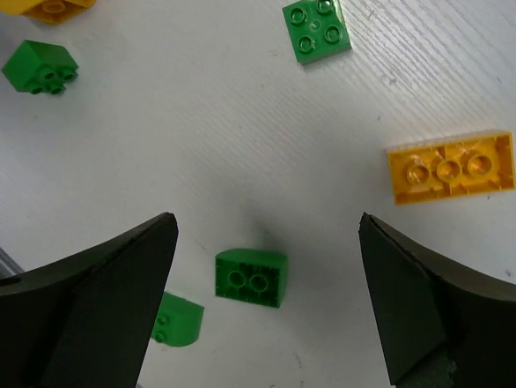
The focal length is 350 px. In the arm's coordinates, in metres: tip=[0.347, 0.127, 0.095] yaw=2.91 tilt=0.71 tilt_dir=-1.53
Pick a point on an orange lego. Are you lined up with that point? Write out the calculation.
Orange lego: at (474, 164)
Where the gripper would land if lowered vertically: (302, 181)
Offset right in the picture ~ 0.100 m
Offset up in the picture ~ 0.020 m
Picture right, in the arm's axes = (cos(yaw), sin(yaw)) = (cos(2.91), sin(2.91)) = (-0.973, 0.230)
Picture up, in the arm's axes = (-sin(yaw), cos(yaw)) = (-0.230, -0.973)
Move = offset right * picture right + offset up * picture up = 0.100 * (-0.973, 0.230) + 0.020 * (-0.230, -0.973) = (-0.102, 0.004) m
New position = tip + move = (0.347, 0.127) + (-0.102, 0.004) = (0.245, 0.131) m
Distance to move = sqrt((-0.102)**2 + 0.004**2) = 0.102 m
Lined up (within 0.02 m)? 0.102 >= 0.02, so no
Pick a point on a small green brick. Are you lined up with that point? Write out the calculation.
Small green brick: at (38, 68)
Where the gripper would land if lowered vertically: (302, 181)
Offset right in the picture ~ -0.177 m
Offset up in the picture ~ 0.073 m
Picture right, in the arm's axes = (cos(yaw), sin(yaw)) = (cos(2.91), sin(2.91)) = (-0.973, 0.230)
Picture up, in the arm's axes = (-sin(yaw), cos(yaw)) = (-0.230, -0.973)
Move = offset right * picture right + offset up * picture up = -0.177 * (-0.973, 0.230) + 0.073 * (-0.230, -0.973) = (0.155, -0.112) m
New position = tip + move = (0.347, 0.127) + (0.155, -0.112) = (0.502, 0.015) m
Distance to move = sqrt(0.155**2 + (-0.112)**2) = 0.191 m
Lined up (within 0.02 m)? 0.191 >= 0.02, so no
